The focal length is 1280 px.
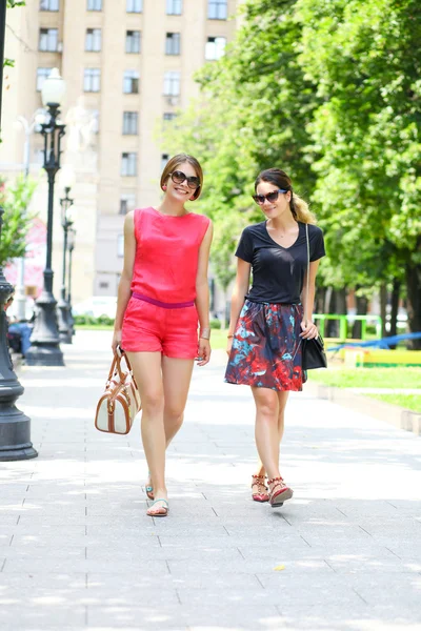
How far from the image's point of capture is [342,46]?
25625 millimetres

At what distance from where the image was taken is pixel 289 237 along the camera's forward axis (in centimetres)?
763

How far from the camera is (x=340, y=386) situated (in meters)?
18.3

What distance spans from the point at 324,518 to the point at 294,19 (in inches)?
903

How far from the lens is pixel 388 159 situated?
2611 cm

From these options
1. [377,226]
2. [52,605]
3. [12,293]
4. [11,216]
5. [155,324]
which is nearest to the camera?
[52,605]

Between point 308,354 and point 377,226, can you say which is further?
point 377,226

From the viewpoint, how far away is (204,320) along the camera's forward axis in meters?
7.37

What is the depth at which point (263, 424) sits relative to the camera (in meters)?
7.54

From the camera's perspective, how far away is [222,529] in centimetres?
684

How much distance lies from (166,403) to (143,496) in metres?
0.83

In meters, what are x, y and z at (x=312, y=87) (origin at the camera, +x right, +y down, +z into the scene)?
(2.57, -5.76, 32.28)

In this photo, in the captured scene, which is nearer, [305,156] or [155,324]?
[155,324]

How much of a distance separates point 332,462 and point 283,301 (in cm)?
293

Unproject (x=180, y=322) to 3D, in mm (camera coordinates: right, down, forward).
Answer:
(-170, 39, 7219)

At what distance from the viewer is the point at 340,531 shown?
689cm

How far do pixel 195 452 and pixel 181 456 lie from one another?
36cm

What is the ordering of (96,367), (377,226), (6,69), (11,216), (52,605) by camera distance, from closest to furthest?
(52,605) < (96,367) < (377,226) < (11,216) < (6,69)

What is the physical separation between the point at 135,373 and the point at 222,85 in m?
28.2

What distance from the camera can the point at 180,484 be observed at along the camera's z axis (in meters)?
8.62

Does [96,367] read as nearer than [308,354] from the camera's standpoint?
No

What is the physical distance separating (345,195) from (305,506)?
20728 mm

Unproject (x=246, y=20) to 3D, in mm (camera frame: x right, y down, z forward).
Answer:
(912, -7412, 32062)
